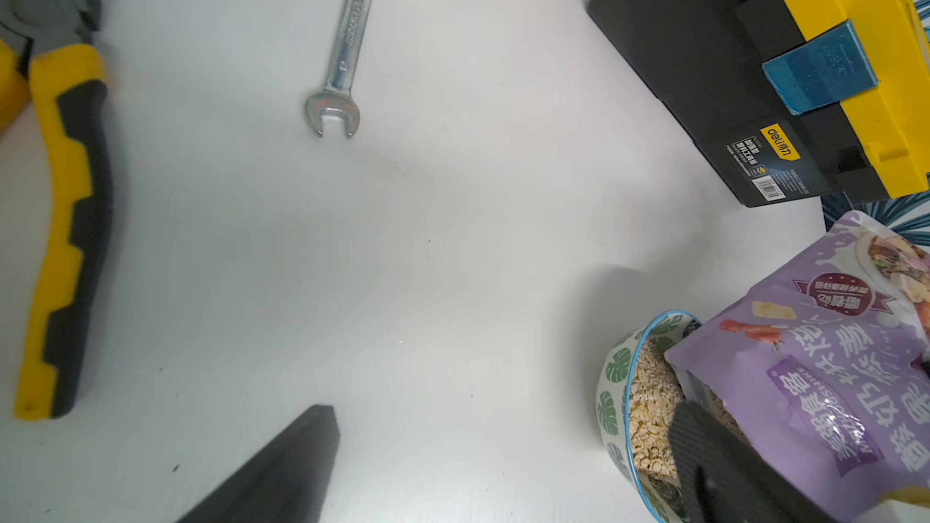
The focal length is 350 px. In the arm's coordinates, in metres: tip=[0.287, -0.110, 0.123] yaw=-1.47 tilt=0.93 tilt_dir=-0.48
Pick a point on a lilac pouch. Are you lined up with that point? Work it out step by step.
Lilac pouch: pixel (846, 419)
Spot straight below the gripper: (377, 371)
Gap right in the image ≈ 0.221 m
Gap up in the image ≈ -0.027 m
Image right, in the arm's axes = (cos(yaw), sin(yaw)) = (cos(-1.47), sin(-1.47)) = (0.101, -0.995)
Image up, in the arm's axes = (-sin(yaw), cos(yaw)) = (0.995, 0.101)
Move = gap right × image right + gap up × image up = 0.221 × (0.101, -0.995) + (-0.027) × (0.995, 0.101) = (-0.005, -0.223) m
Goal = tip + move = (0.287, -0.110) + (-0.005, -0.223) = (0.282, -0.333) m
Distance to move = √((-0.005)² + (-0.223)²) = 0.223 m
Lined up (within 0.02 m)? 0.223 ≥ 0.02, so no
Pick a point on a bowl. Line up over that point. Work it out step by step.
Bowl: pixel (661, 497)
Spot straight below the gripper: (377, 371)
Gap right in the image ≈ 0.165 m
Gap up in the image ≈ -0.076 m
Image right, in the arm's axes = (cos(yaw), sin(yaw)) = (cos(-1.47), sin(-1.47)) = (0.101, -0.995)
Image up, in the arm's axes = (-sin(yaw), cos(yaw)) = (0.995, 0.101)
Move = gap right × image right + gap up × image up = 0.165 × (0.101, -0.995) + (-0.076) × (0.995, 0.101) = (-0.059, -0.172) m
Goal = tip + move = (0.287, -0.110) + (-0.059, -0.172) = (0.228, -0.282) m
Distance to move = √((-0.059)² + (-0.172)²) = 0.182 m
Already lined up (within 0.02 m)? 0.182 ≥ 0.02, so no
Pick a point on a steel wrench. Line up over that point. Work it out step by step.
Steel wrench: pixel (330, 104)
Spot straight below the gripper: (377, 371)
Gap right in the image ≈ -0.037 m
Gap up in the image ≈ 0.128 m
Image right, in the arm's axes = (cos(yaw), sin(yaw)) = (cos(-1.47), sin(-1.47)) = (0.101, -0.995)
Image up, in the arm's axes = (-sin(yaw), cos(yaw)) = (0.995, 0.101)
Move = gap right × image right + gap up × image up = -0.037 × (0.101, -0.995) + 0.128 × (0.995, 0.101) = (0.124, 0.050) m
Goal = tip + move = (0.287, -0.110) + (0.124, 0.050) = (0.411, -0.060) m
Distance to move = √(0.124² + 0.050²) = 0.134 m
Already lined up (within 0.02 m)? 0.134 ≥ 0.02, so no
